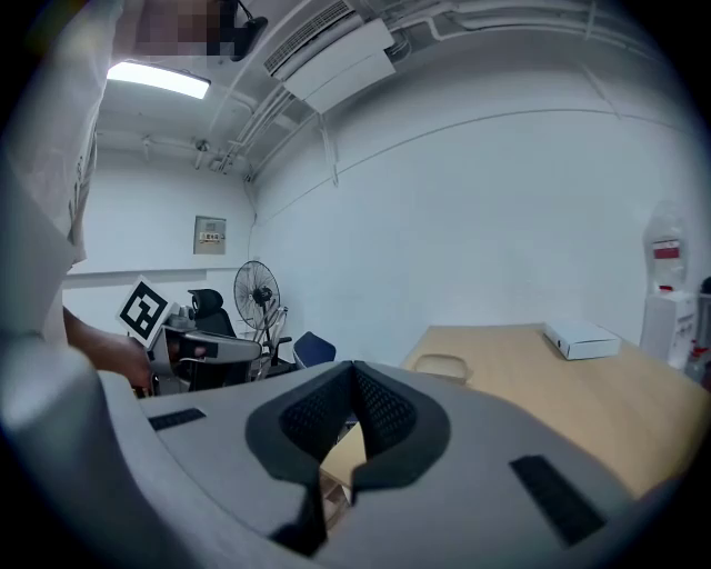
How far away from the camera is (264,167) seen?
206.8cm

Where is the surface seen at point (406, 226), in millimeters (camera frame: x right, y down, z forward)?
(341, -380, 1101)

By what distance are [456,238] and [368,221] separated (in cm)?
65.1

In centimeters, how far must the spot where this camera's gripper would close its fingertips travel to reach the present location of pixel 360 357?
141.2

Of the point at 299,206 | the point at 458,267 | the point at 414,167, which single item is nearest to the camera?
the point at 458,267

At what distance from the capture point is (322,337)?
5.335 ft

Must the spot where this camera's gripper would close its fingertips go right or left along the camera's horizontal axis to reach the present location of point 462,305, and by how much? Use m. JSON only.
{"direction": "right", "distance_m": 0.658}

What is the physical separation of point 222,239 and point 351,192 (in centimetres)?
201.4

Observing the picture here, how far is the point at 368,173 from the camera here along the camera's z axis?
123.2cm

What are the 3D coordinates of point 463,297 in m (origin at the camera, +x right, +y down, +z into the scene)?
(0.654, 0.098, 0.921)

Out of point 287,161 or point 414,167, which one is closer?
point 414,167

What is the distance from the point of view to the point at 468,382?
1.318 ft

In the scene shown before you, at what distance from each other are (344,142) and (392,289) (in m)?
1.453

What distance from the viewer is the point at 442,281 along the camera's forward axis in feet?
3.249

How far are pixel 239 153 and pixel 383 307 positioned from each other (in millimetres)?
2752

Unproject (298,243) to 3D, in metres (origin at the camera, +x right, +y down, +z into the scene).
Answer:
(-0.638, -0.408, 1.755)

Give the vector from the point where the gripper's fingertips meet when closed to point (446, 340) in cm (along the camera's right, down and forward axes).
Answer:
(45.2, 24.4, 64.7)

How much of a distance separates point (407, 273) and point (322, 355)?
76.4 centimetres

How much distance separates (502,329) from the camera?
727 millimetres

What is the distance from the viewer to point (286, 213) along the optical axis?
1.873 meters

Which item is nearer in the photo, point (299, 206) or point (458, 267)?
point (458, 267)

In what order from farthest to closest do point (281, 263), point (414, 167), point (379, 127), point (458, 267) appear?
1. point (281, 263)
2. point (379, 127)
3. point (414, 167)
4. point (458, 267)

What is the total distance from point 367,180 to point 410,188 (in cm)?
38.3

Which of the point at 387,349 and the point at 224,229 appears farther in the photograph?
the point at 224,229

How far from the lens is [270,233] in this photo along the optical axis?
209.5 centimetres

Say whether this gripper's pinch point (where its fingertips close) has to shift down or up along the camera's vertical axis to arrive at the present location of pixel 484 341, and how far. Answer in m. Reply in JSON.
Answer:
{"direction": "down", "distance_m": 0.230}

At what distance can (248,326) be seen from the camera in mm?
2229
